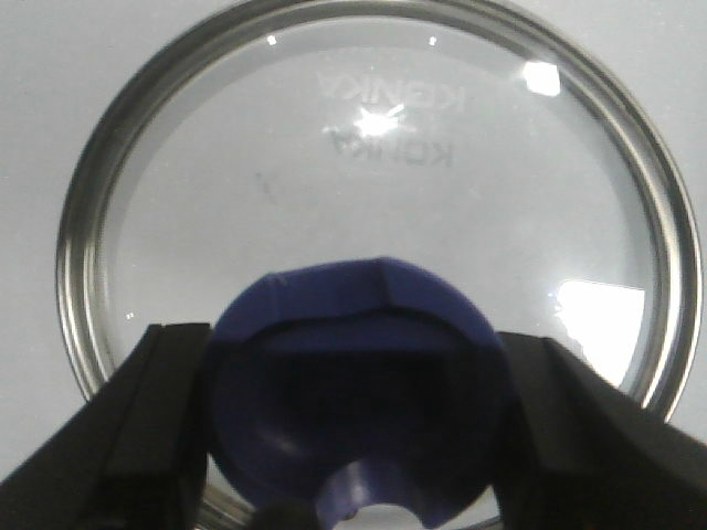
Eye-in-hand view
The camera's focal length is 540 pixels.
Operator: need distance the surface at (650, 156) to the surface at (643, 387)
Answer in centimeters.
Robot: About 6.6 cm.
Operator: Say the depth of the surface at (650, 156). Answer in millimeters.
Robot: Approximately 145 mm.
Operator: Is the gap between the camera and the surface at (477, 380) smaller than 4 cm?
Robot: No
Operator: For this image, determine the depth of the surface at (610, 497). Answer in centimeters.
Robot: Maybe 7.5 cm.
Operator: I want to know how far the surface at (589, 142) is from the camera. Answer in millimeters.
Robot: Approximately 146 mm.
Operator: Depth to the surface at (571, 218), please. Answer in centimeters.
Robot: Around 15.1 cm.
